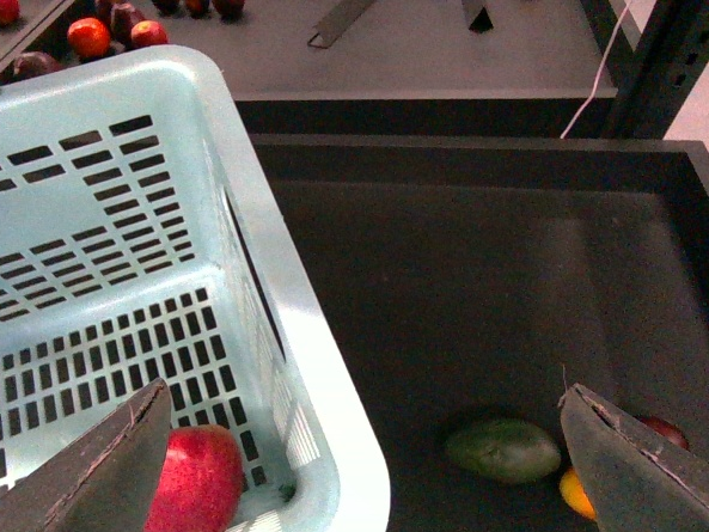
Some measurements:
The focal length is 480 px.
> Robot: what's my move to the apple located at (196, 484) in my own frame, on all axes?
0.084 m to the left, 0.166 m down, 0.107 m forward.
> How far does the TCP still need to travel forward to reach the level of the green avocado located at (505, 448)?
About 0.223 m.
> Should the gripper go up or down in the onboard camera view so it's aimed squarely at the green avocado located at (505, 448)?
Down.
> Tell me which way, left or right, the TCP should go for the green avocado located at (505, 448).
Right.
